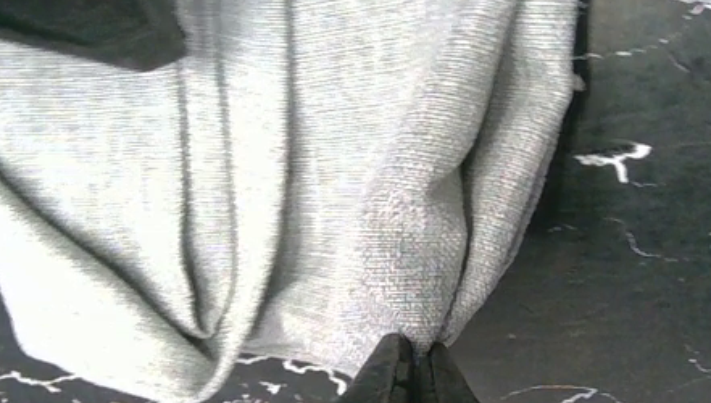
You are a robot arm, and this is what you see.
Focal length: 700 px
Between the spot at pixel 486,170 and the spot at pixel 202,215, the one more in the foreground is the spot at pixel 486,170.
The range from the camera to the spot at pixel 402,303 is 155 mm.
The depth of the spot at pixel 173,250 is 185 mm.
